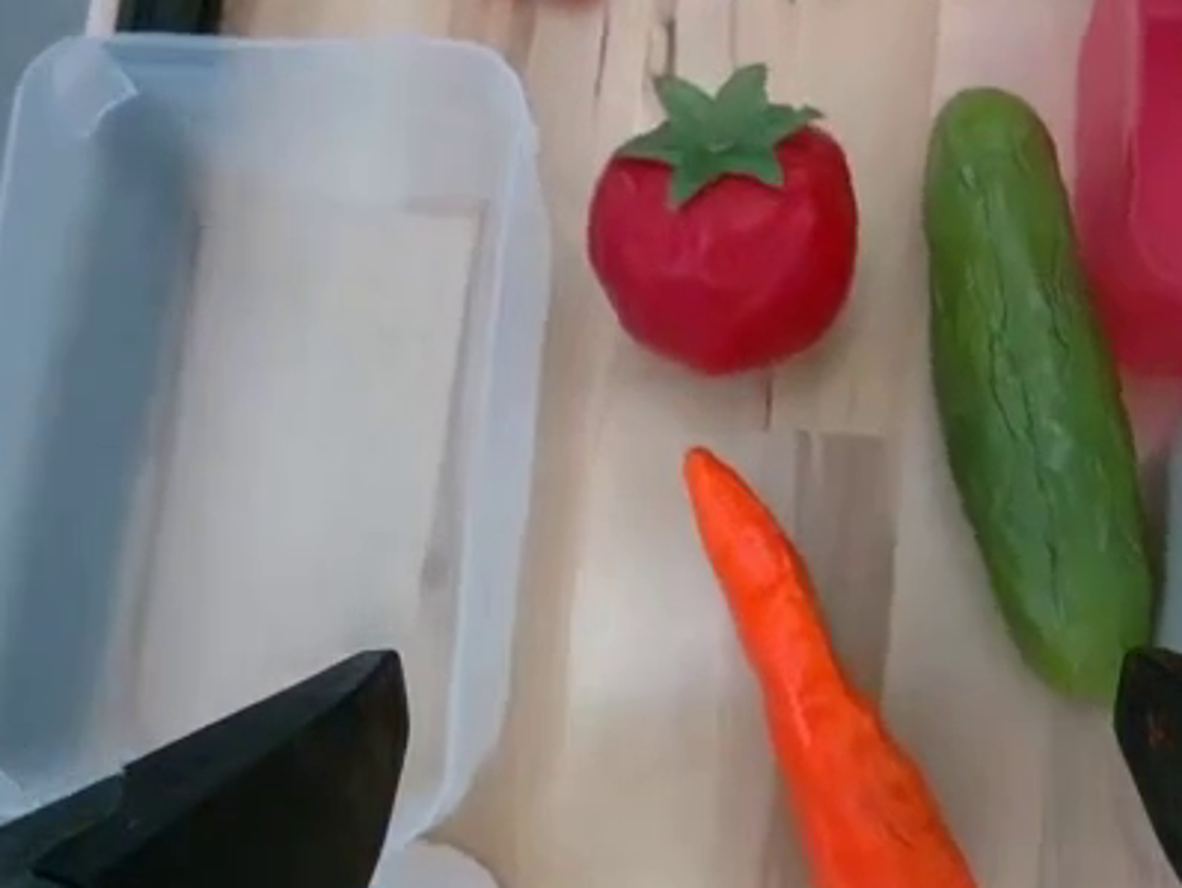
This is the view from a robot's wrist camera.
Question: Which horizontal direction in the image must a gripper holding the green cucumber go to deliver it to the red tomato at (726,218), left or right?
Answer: left

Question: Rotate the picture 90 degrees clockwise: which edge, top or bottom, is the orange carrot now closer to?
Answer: bottom

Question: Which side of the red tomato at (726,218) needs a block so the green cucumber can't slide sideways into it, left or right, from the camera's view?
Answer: right

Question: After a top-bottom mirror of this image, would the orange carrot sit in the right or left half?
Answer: right

